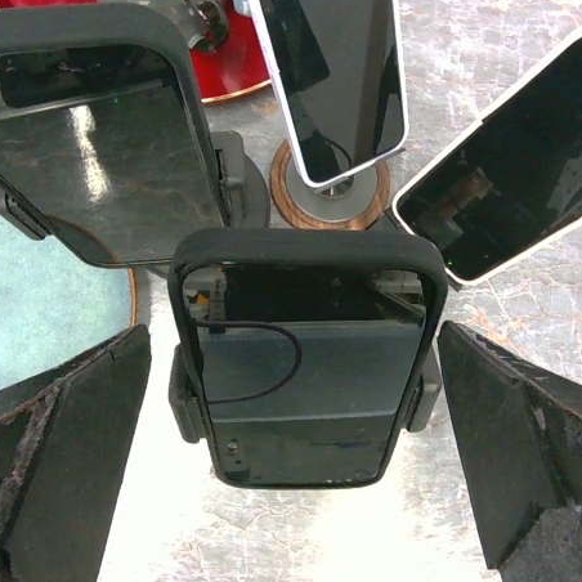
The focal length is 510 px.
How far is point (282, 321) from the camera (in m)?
0.14
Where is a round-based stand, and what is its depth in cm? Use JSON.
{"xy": [350, 205], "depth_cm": 38.5}
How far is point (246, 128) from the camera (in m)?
0.40
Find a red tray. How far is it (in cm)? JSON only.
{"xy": [231, 72], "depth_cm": 39.3}
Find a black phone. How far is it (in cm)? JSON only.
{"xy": [308, 325], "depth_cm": 14.4}
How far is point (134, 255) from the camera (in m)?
0.24
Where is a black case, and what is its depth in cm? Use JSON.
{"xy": [245, 246], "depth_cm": 12.5}
